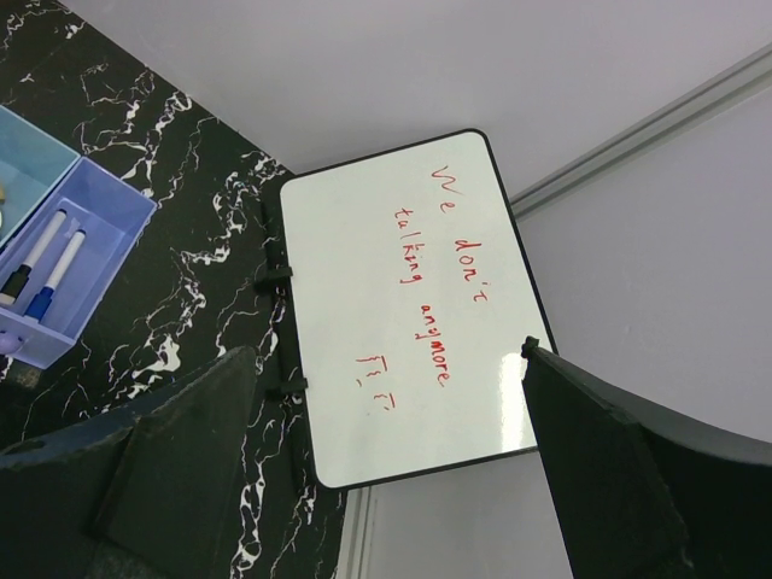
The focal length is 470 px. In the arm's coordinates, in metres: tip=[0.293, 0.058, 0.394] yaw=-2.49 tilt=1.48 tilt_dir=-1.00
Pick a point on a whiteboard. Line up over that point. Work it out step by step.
Whiteboard: pixel (414, 296)
Where the gripper would land: (77, 507)
Gap right in the image ≈ 0.258 m
Gap up in the image ≈ 0.248 m
Image right, in the arm's axes = (cos(yaw), sin(yaw)) = (cos(-2.49), sin(-2.49)) = (-0.795, -0.606)
Image up, in the arm's axes = (-sin(yaw), cos(yaw)) = (0.606, -0.795)
Move = gap right × image right + gap up × image up = 0.258 × (-0.795, -0.606) + 0.248 × (0.606, -0.795) = (-0.055, -0.354) m
Goal = tip + move = (0.293, 0.058) + (-0.055, -0.354) = (0.238, -0.296) m
Length of the move = √((-0.055)² + (-0.354)²) = 0.358 m
Lined up to begin with (within 0.02 m)? 0.358 ≥ 0.02, so no
